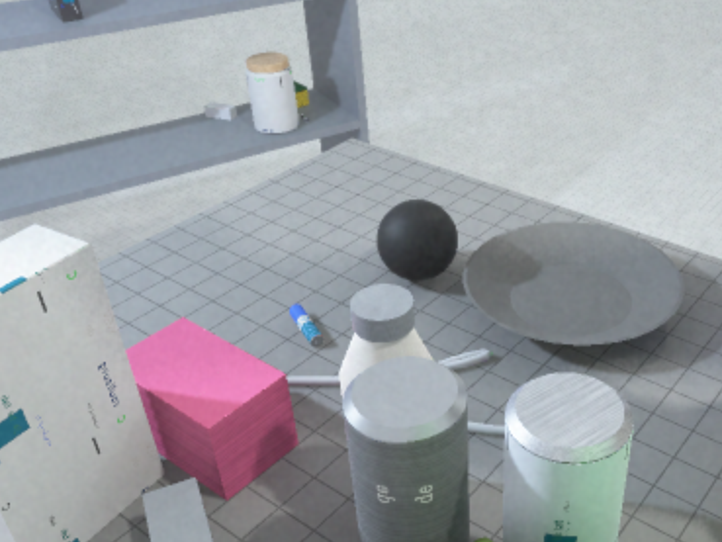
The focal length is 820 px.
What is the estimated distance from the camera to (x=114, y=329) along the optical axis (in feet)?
1.46

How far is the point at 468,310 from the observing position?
61.5 centimetres

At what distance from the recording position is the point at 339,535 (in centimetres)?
45.2

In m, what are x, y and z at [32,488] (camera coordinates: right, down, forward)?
(-0.159, 0.107, 0.429)

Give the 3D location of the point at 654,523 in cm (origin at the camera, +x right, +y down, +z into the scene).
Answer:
(16.2, 14.0, 43.2)

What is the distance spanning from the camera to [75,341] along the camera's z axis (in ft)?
1.40

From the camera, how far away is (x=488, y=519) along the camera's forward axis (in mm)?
449

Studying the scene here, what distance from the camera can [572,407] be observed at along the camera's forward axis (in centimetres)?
32.6

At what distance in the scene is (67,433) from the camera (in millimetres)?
438

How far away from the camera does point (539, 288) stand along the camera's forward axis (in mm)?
623

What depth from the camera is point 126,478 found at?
48.0cm
